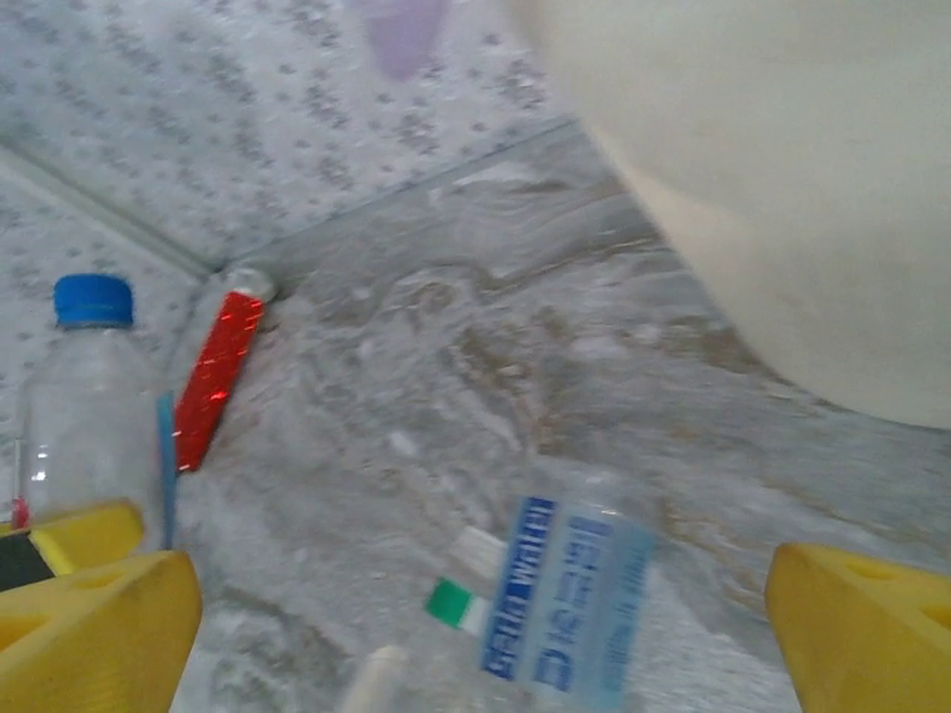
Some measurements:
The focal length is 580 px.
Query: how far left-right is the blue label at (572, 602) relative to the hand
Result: Right by 1.5in
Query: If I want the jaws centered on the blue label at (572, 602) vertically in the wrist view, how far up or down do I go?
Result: Down by 4.6in
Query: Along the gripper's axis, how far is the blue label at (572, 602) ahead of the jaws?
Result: 3.9in
